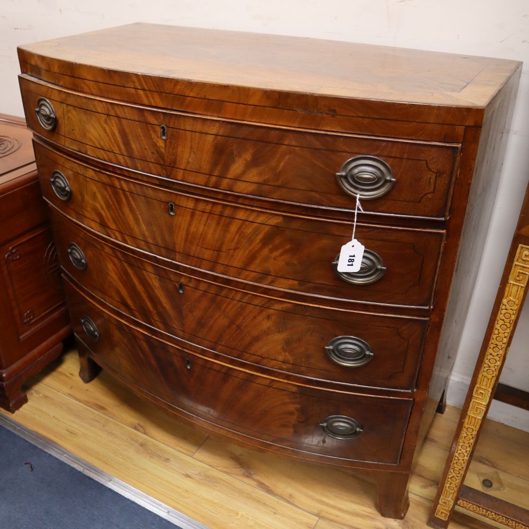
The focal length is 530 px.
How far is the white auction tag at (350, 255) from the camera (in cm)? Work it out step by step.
Endpoints: (355, 239), (347, 272)
True size: about 6.2 cm
Apparent size = sqrt((355 - 347)^2 + (272 - 239)^2) = 34 px
Depth = focal length * true size / apparent size = 530 * 6.2 / 34 = 96.6 cm
